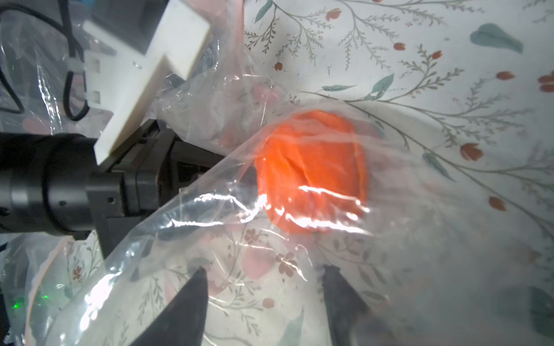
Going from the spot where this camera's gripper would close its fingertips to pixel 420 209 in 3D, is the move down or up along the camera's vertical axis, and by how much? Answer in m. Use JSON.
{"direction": "up", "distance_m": 0.027}

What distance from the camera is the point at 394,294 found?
11.6 cm

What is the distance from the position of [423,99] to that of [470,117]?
2.9cm

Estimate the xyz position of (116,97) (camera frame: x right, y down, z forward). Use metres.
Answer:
(-0.084, -0.037, 0.107)

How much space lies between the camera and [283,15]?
0.234 meters

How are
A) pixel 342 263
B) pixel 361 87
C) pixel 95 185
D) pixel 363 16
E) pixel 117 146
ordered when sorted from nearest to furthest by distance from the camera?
1. pixel 95 185
2. pixel 117 146
3. pixel 342 263
4. pixel 361 87
5. pixel 363 16

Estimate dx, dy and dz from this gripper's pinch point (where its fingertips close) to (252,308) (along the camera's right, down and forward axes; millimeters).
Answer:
(-13, 46, 50)

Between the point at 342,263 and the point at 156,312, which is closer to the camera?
the point at 342,263

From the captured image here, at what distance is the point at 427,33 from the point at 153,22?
0.654 feet

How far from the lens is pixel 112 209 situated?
0.092 m

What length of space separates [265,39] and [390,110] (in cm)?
16.5

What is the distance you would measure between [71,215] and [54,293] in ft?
0.786

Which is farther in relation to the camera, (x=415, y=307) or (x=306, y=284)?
(x=306, y=284)

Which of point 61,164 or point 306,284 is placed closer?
point 61,164

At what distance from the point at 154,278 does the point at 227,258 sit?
8.3 centimetres

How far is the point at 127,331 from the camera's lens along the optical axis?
0.601 ft

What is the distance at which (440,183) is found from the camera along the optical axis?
0.123m

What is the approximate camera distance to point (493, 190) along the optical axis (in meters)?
0.113

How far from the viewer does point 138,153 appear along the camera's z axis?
107 mm

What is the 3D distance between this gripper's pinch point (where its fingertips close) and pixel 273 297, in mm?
59

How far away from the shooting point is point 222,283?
0.160 m

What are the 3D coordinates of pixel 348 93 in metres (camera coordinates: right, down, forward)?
(0.070, -0.062, 0.168)

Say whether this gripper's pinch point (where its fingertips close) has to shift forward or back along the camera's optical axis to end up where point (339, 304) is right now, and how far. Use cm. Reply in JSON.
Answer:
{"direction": "back", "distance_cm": 1.8}

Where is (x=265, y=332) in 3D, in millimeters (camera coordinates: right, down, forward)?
(-2, 107, 136)

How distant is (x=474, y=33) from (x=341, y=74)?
9.4 cm

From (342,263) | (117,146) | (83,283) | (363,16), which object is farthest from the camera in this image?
(83,283)

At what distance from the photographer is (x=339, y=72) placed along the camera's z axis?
17.9cm
